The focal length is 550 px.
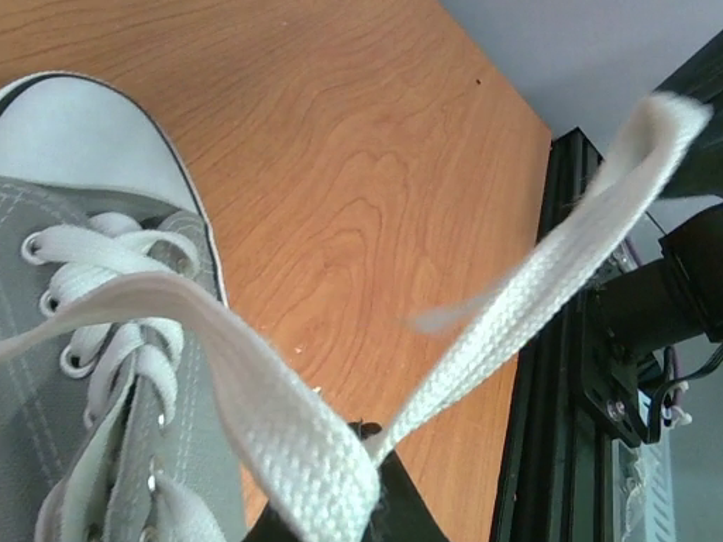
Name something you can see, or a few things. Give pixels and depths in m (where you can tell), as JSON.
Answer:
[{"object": "white lace", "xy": [250, 397]}, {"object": "shoe", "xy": [23, 341], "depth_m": 0.125}]

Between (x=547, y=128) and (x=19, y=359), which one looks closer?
(x=19, y=359)

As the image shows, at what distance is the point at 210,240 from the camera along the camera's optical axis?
20.0 centimetres

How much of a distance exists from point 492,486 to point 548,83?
516mm

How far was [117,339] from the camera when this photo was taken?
0.131 m

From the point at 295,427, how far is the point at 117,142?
0.458ft

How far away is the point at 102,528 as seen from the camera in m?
0.107

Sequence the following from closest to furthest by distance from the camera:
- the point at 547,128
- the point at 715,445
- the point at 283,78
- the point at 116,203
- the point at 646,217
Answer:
the point at 116,203 → the point at 283,78 → the point at 715,445 → the point at 547,128 → the point at 646,217

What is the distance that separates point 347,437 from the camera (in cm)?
7.1

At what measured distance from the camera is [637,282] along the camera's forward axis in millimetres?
412

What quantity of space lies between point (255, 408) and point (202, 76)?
24.8 centimetres

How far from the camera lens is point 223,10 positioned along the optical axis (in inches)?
12.49

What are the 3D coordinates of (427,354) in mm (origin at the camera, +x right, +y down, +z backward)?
(35, 45, -299)

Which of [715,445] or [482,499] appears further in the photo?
[715,445]

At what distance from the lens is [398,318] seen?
296 mm

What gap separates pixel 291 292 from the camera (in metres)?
0.254

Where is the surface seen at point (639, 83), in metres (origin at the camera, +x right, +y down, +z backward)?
(0.312, -0.211, -0.622)

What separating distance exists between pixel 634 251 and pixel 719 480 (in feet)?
0.754
